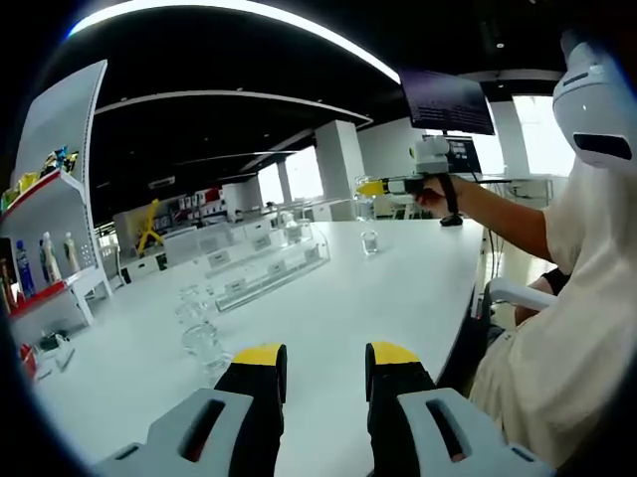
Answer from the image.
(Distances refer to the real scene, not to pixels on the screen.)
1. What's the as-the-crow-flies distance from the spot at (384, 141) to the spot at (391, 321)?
551.3 cm
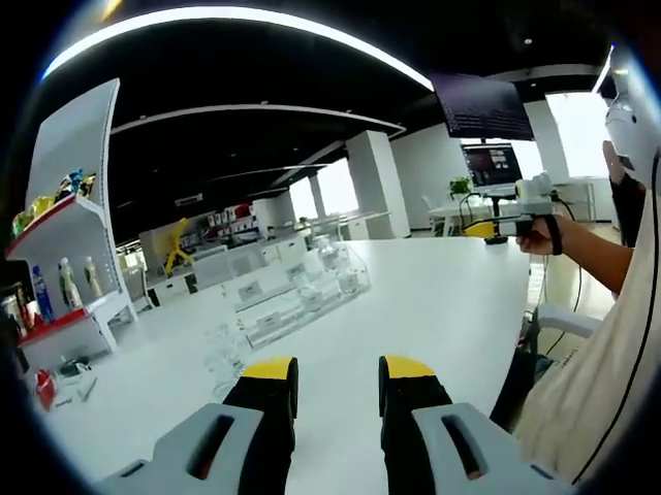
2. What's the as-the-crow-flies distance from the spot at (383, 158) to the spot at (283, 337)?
480.1 cm
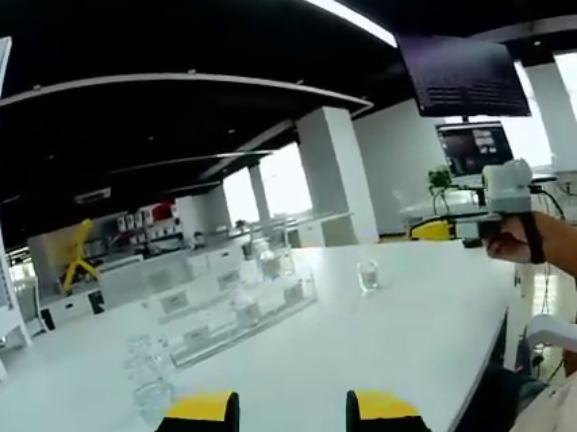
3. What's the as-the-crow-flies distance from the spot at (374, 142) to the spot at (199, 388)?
576.8 cm
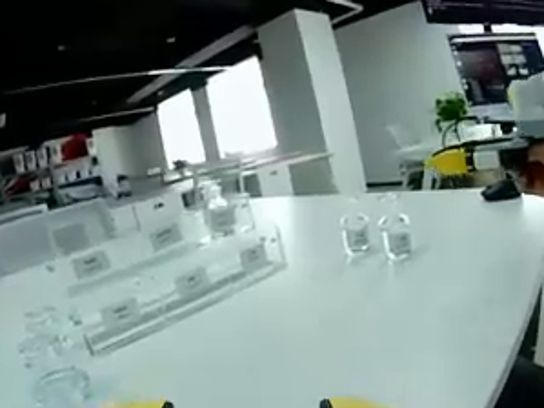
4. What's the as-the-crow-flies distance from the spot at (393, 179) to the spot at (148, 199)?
376.7 cm
